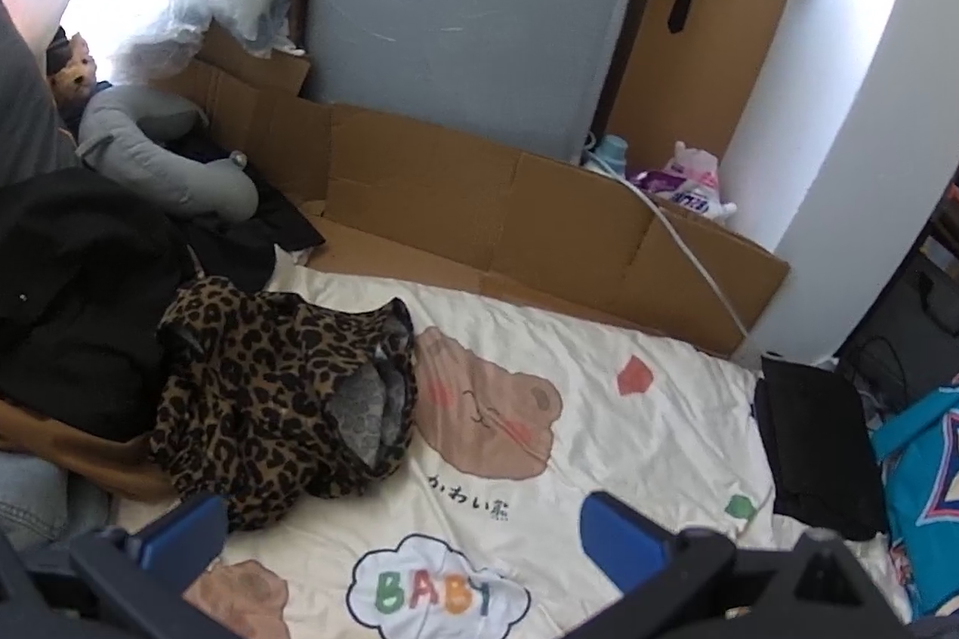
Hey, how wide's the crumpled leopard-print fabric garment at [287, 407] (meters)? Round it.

about 0.26 m

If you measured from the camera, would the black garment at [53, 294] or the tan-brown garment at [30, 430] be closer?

the tan-brown garment

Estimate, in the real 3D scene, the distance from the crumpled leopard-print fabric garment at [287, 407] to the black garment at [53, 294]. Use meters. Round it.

about 0.27 m

